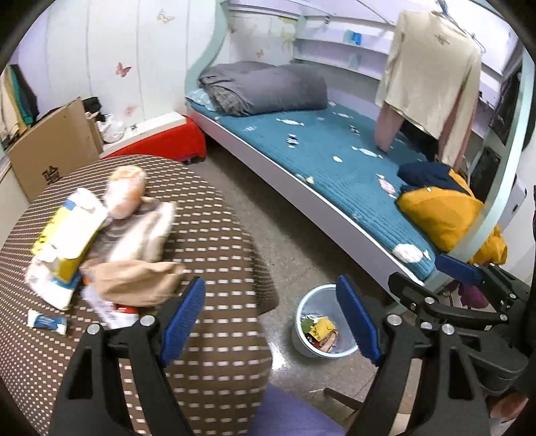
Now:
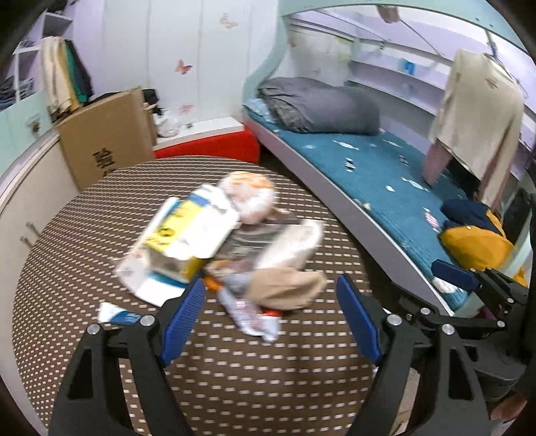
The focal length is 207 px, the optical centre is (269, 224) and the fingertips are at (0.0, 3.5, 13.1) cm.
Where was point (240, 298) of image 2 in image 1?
[98, 295]
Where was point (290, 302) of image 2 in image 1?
[134, 297]
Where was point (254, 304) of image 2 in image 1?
[109, 300]
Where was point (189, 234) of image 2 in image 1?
[57, 238]
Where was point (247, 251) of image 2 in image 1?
[109, 246]
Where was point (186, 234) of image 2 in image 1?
[55, 238]
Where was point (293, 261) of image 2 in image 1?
[139, 252]
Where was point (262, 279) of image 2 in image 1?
[99, 274]
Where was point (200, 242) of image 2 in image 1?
[67, 244]
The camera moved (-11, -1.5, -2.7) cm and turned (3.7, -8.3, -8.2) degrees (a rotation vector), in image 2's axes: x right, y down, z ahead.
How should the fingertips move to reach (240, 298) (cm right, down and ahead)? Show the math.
Same point in image 1: (98, 295)
Lens distortion: too large to triangulate
Estimated depth ≈ 17.0 cm
Right of the camera ≈ -2.6 cm
Down from the camera ≈ 6.4 cm
Offset = (right, down, depth) − fingertips = (-2.6, 6.4, 17.0) − (0.0, 3.5, 13.1) = (-2.6, 2.9, 3.9) cm
Between the fingers? no
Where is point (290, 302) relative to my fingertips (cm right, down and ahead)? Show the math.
Same point in image 1: (134, 297)
Lens distortion: too large to triangulate
Estimated depth ≈ 16.3 cm
Right of the camera ≈ 1.7 cm
Down from the camera ≈ 6.5 cm
Offset = (right, down, depth) − fingertips = (1.7, 6.5, 16.3) − (0.0, 3.5, 13.1) = (1.7, 3.0, 3.2) cm
Between the fingers? no
